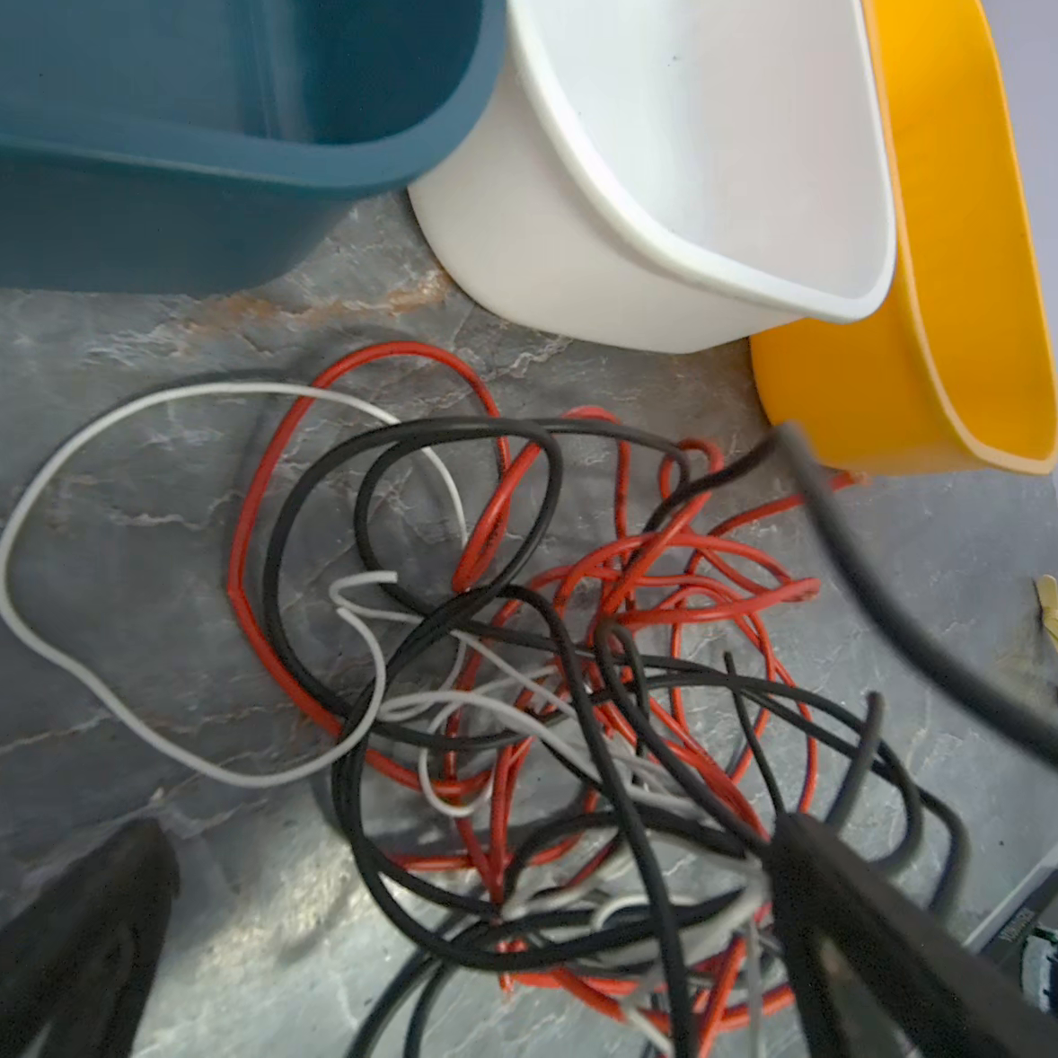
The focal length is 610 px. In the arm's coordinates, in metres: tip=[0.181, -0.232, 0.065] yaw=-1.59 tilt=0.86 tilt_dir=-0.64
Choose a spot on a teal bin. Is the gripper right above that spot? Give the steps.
Teal bin: pixel (89, 135)
Going straight down, the gripper lands at: (321, 795)
Gap right in the picture: about -0.059 m
Gap up in the picture: about 0.084 m
Picture right, in the arm's axes = (cos(yaw), sin(yaw)) = (cos(-1.59), sin(-1.59)) = (-0.019, -1.000)
Picture up, in the arm's axes = (-sin(yaw), cos(yaw)) = (1.000, -0.019)
Move = gap right * picture right + gap up * picture up = -0.059 * (-0.019, -1.000) + 0.084 * (1.000, -0.019) = (0.085, 0.057) m
Goal = tip + move = (0.181, -0.232) + (0.085, 0.057) = (0.266, -0.175) m
Length of the move = sqrt(0.085^2 + 0.057^2) = 0.102 m
Lined up (within 0.02 m)? 0.102 >= 0.02, so no
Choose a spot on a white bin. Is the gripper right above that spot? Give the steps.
White bin: pixel (646, 247)
Going straight down, the gripper lands at: (321, 795)
Gap right in the picture: about 0.038 m
Gap up in the picture: about 0.106 m
Picture right, in the arm's axes = (cos(yaw), sin(yaw)) = (cos(-1.59), sin(-1.59)) = (-0.019, -1.000)
Picture up, in the arm's axes = (-sin(yaw), cos(yaw)) = (1.000, -0.019)
Move = gap right * picture right + gap up * picture up = 0.038 * (-0.019, -1.000) + 0.106 * (1.000, -0.019) = (0.105, -0.040) m
Goal = tip + move = (0.181, -0.232) + (0.105, -0.040) = (0.286, -0.272) m
Length of the move = sqrt(0.105^2 + (-0.040)^2) = 0.112 m
Lined up (within 0.02 m)? 0.112 >= 0.02, so no
